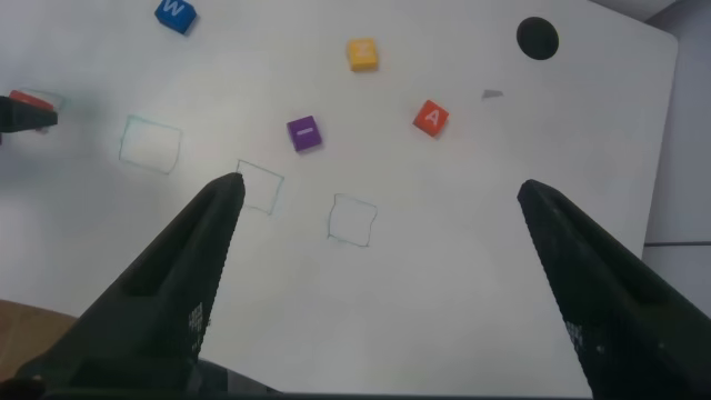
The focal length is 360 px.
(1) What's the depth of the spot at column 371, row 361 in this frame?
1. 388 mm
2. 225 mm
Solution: 1
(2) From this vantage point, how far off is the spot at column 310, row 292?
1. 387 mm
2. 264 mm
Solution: 1
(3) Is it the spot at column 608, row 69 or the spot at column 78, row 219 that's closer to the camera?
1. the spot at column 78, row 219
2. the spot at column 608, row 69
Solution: 1
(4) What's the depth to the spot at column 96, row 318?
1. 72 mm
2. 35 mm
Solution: 1
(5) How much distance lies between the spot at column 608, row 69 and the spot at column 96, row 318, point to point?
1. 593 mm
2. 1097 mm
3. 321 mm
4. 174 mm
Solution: 1
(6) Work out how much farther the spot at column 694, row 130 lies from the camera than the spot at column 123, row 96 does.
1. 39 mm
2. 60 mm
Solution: 2
